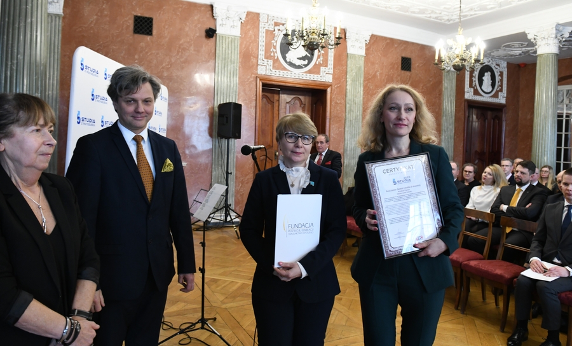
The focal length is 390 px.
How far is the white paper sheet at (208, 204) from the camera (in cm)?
275.4
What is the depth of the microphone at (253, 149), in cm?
309.4
